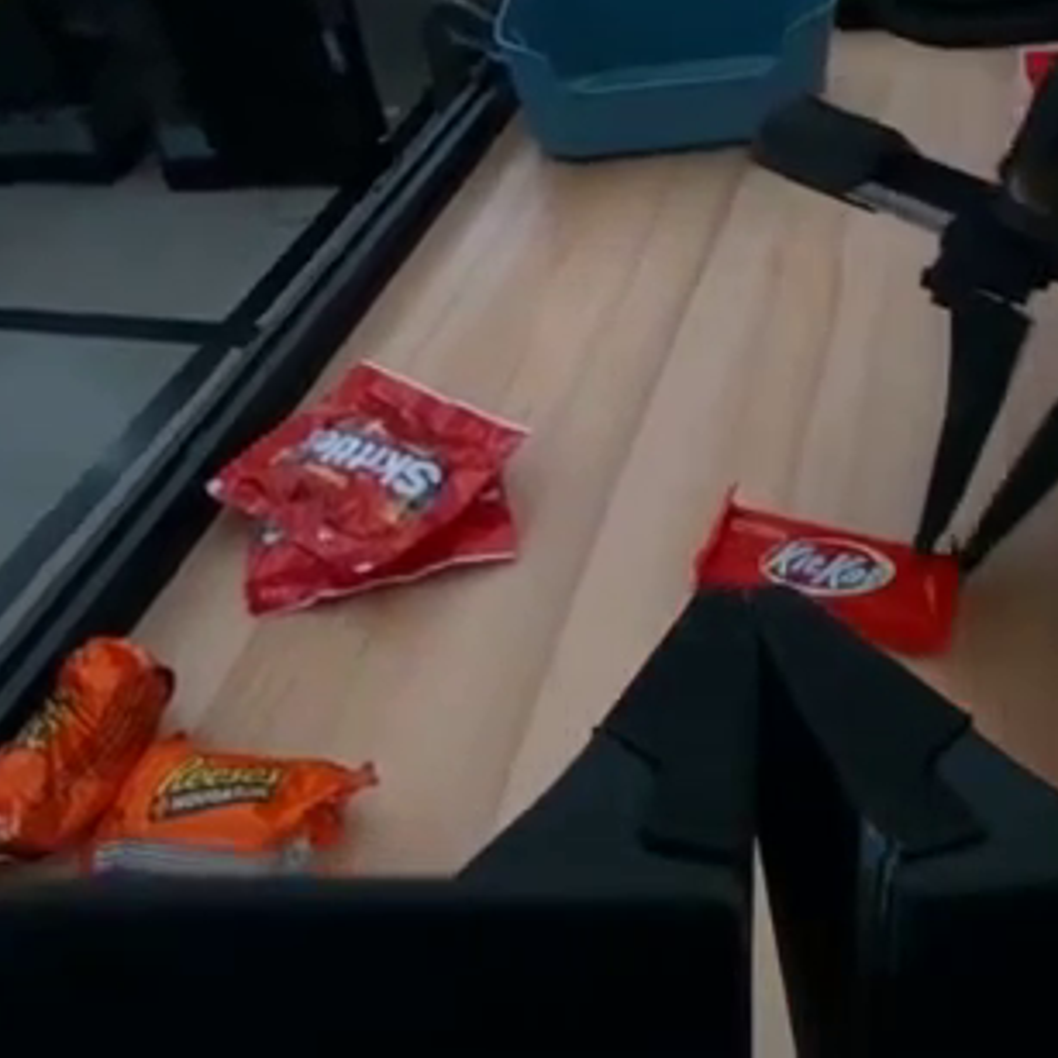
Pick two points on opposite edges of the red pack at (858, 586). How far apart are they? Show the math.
Real span ≈ 7.2 cm
Endpoints: (705, 545), (951, 611)
Apparent span = sqrt((951 - 705)^2 + (611 - 545)^2) = 255 px
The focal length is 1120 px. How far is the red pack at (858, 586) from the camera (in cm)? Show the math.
Depth = focal length * real span / apparent span = 1120 * 7.2 / 255 = 31.6 cm
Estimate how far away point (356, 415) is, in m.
0.378
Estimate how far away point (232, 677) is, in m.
0.317
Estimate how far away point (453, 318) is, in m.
0.443
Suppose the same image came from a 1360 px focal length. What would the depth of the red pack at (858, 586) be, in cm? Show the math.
Depth = focal length * real span / apparent span = 1360 * 7.2 / 255 = 38.4 cm
